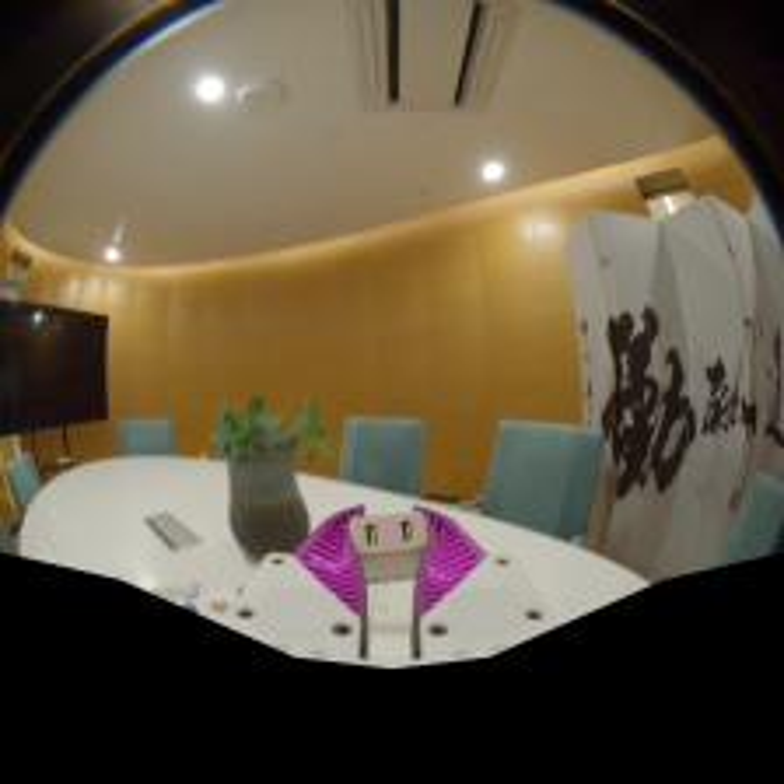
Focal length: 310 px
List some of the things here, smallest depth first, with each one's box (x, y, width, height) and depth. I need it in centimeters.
1. green potted plant: [210, 396, 122, 164]; 57.6 cm
2. gray vase: [228, 452, 80, 108]; 57.8 cm
3. teal chair: [480, 420, 126, 122]; 101.2 cm
4. teal chair: [119, 420, 56, 35]; 150.9 cm
5. teal chair: [340, 416, 84, 81]; 155.7 cm

